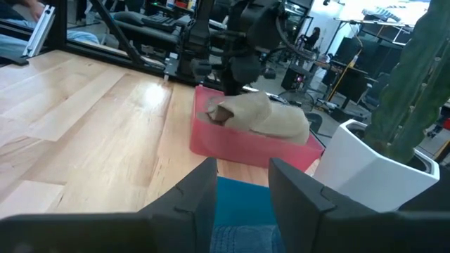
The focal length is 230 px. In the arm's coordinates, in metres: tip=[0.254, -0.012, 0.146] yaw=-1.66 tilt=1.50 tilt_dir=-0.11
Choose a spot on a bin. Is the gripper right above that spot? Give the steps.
Bin: at (232, 144)
Going straight down, the gripper lands: below the picture
Error right in the picture ≈ 0.047 m
Error up in the picture ≈ 0.268 m
Picture right, in the arm's axes = (cos(yaw), sin(yaw)) = (cos(-1.66), sin(-1.66)) = (-0.089, -0.996)
Picture up, in the arm's axes = (-sin(yaw), cos(yaw)) = (0.996, -0.089)
Move = error right × picture right + error up × picture up = 0.047 × (-0.089, -0.996) + 0.268 × (0.996, -0.089) = (0.263, -0.071) m
New position = tip + move = (0.254, -0.012) + (0.263, -0.071) = (0.517, -0.083) m
Length of the move = √(0.263² + (-0.071)²) = 0.272 m
Lined up (within 0.02 m)? 0.272 ≥ 0.02, so no
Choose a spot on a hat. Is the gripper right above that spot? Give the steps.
Hat: at (271, 116)
Going straight down, the gripper lands: below the picture
Error right in the picture ≈ 0.107 m
Error up in the picture ≈ 0.313 m
Picture right, in the arm's axes = (cos(yaw), sin(yaw)) = (cos(-1.66), sin(-1.66)) = (-0.089, -0.996)
Picture up, in the arm's axes = (-sin(yaw), cos(yaw)) = (0.996, -0.089)
Move = error right × picture right + error up × picture up = 0.107 × (-0.089, -0.996) + 0.313 × (0.996, -0.089) = (0.302, -0.134) m
New position = tip + move = (0.254, -0.012) + (0.302, -0.134) = (0.556, -0.146) m
Length of the move = √(0.302² + (-0.134)²) = 0.330 m
Lined up (within 0.02 m)? 0.330 ≥ 0.02, so no
